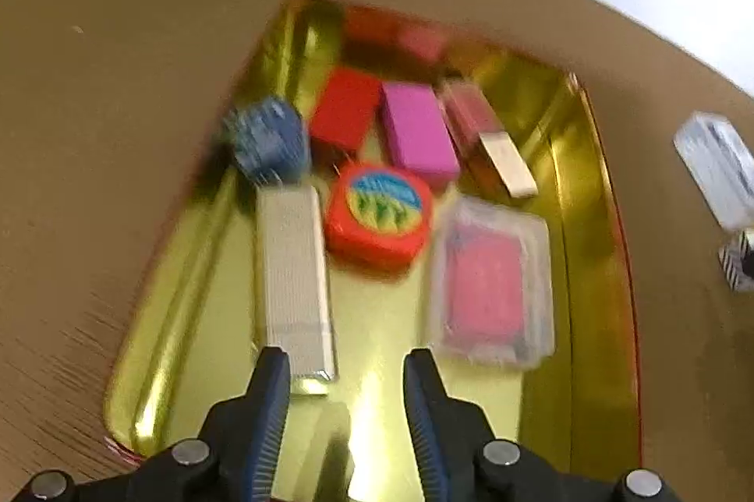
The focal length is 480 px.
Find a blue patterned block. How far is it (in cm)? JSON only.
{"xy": [267, 139], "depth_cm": 20.4}
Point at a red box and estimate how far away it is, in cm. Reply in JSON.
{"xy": [347, 116], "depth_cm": 25.0}
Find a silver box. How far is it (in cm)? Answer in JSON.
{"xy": [296, 280], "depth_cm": 18.4}
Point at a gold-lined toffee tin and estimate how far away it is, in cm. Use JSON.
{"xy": [610, 303], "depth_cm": 18.6}
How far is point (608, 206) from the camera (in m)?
0.20
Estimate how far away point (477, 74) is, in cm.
27.9
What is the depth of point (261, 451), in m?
0.08
